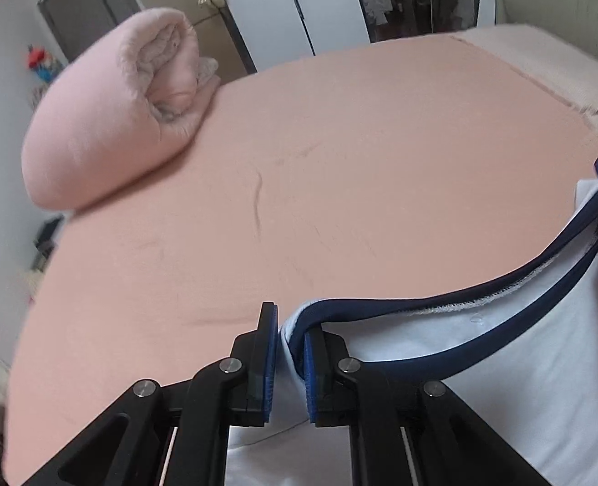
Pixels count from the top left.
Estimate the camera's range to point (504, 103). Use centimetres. Point (504, 103) sits about 43.7 cm away.
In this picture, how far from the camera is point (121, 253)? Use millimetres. It's 489 mm away.
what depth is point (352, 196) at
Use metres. Close to 0.399 m.
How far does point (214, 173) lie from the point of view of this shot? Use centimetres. Roughly 55.0 cm from the viewpoint.
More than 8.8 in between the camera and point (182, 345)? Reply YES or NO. YES
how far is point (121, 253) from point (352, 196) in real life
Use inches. It comes to 17.9 in.
